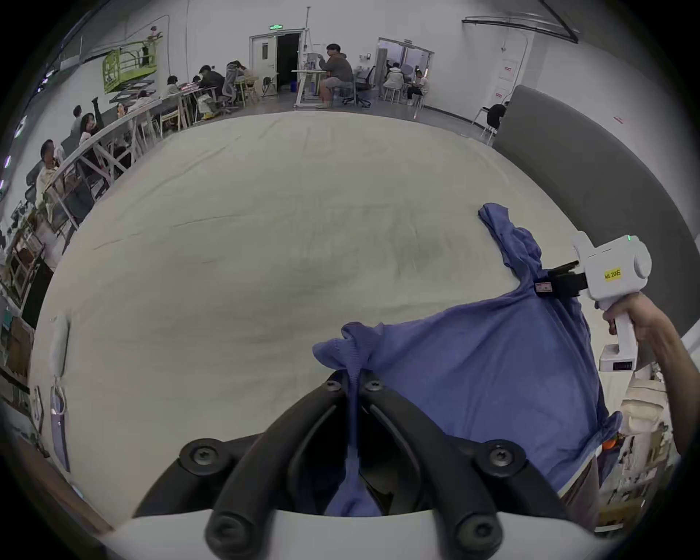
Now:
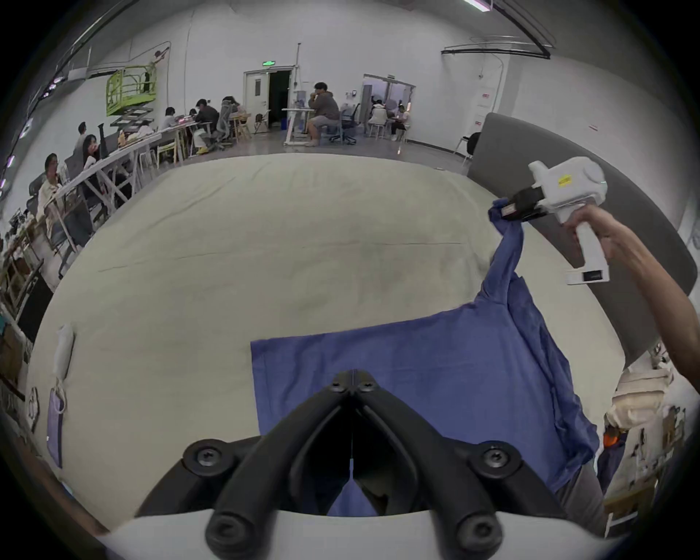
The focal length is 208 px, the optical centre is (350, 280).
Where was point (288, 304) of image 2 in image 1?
[307, 275]
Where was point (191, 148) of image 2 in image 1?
[195, 115]
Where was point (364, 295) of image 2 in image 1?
[397, 266]
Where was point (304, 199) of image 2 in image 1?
[322, 155]
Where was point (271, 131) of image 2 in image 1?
[279, 93]
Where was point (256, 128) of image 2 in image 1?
[264, 91]
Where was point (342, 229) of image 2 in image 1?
[368, 188]
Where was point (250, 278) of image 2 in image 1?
[259, 243]
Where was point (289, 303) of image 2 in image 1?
[308, 275]
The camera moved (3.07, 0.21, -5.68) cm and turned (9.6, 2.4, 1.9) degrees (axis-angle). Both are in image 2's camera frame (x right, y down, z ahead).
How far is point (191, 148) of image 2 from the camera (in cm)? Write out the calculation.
Same point in image 1: (195, 115)
Lens distortion: too large to triangulate
Depth ~ 286.3 cm
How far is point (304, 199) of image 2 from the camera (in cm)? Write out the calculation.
Same point in image 1: (322, 155)
Lens distortion: too large to triangulate
Depth ~ 55.2 cm
